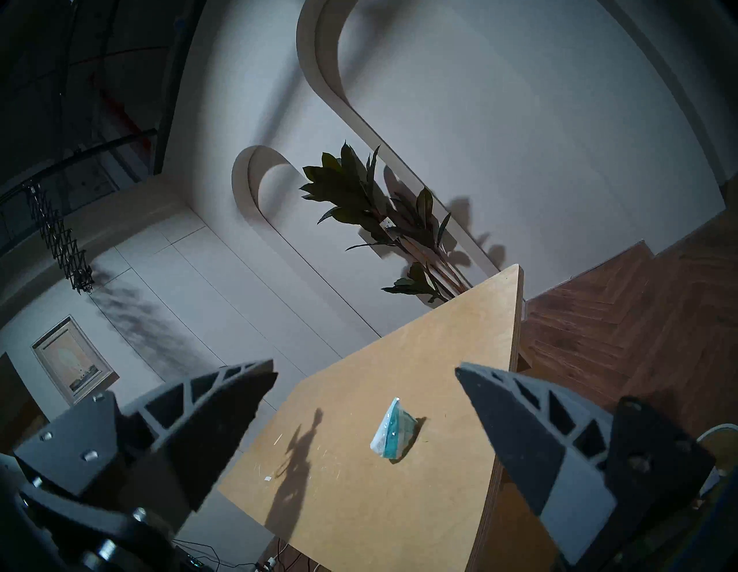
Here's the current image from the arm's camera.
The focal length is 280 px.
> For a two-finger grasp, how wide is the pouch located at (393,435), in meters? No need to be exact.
Looks like 0.05 m.
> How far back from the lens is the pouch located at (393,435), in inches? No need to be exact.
Estimated at 15 in.
